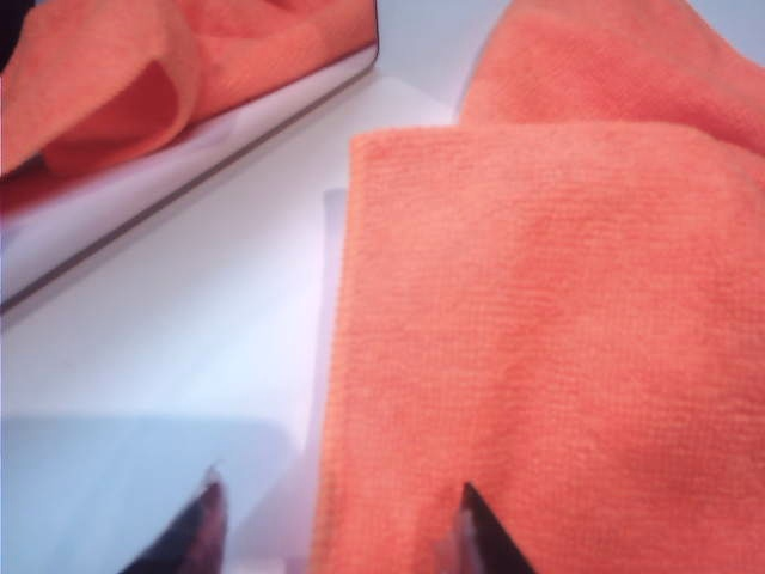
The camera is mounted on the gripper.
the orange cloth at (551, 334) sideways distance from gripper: right: 4.5 cm
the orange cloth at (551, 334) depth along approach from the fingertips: 3.7 cm
